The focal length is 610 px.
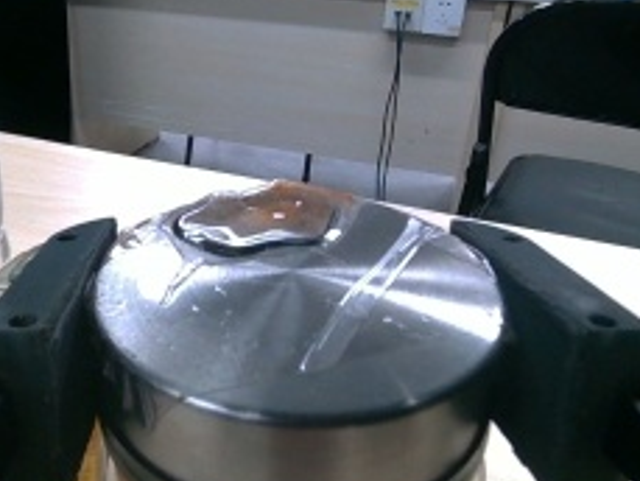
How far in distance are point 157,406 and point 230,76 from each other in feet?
5.684

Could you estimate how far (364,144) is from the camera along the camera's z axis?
1.706m

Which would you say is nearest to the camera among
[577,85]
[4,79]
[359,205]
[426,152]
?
[359,205]

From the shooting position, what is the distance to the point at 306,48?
162.3cm

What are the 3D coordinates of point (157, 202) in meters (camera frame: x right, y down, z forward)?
(-0.147, -0.034, 0.536)

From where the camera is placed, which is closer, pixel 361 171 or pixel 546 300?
pixel 546 300

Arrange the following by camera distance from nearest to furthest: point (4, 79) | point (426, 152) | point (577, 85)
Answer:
point (577, 85)
point (4, 79)
point (426, 152)

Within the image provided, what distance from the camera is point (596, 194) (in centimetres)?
114.7

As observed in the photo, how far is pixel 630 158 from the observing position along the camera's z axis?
1.488 meters

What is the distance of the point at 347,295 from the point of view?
0.082 m

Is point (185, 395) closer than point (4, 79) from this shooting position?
Yes

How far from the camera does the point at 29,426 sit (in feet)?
0.222

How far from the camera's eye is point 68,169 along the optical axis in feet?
1.915

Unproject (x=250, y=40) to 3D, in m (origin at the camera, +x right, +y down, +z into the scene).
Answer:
(-0.194, -0.549, 1.649)

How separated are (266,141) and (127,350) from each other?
1.739 meters

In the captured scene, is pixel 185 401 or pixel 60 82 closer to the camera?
pixel 185 401

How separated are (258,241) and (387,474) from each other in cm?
3.8

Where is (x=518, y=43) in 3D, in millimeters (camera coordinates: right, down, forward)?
(278, -282, 912)

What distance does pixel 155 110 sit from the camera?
182.5 centimetres

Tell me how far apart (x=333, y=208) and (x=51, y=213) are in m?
0.456

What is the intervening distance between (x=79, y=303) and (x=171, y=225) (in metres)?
0.025

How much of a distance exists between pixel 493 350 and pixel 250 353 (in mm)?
29

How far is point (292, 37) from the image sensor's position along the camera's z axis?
1620 mm
